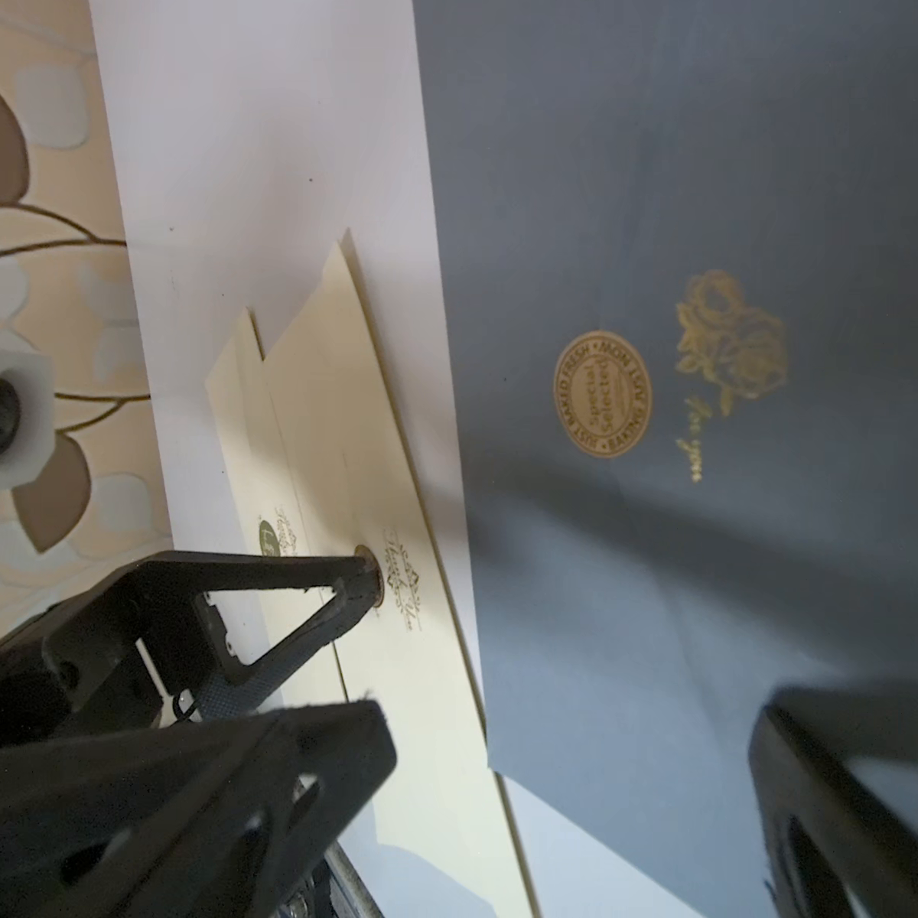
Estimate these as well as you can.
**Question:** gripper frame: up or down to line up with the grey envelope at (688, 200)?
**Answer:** up

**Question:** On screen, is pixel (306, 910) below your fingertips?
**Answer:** yes

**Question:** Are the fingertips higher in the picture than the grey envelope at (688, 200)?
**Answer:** no

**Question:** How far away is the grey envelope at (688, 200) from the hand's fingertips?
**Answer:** around 9.7 cm

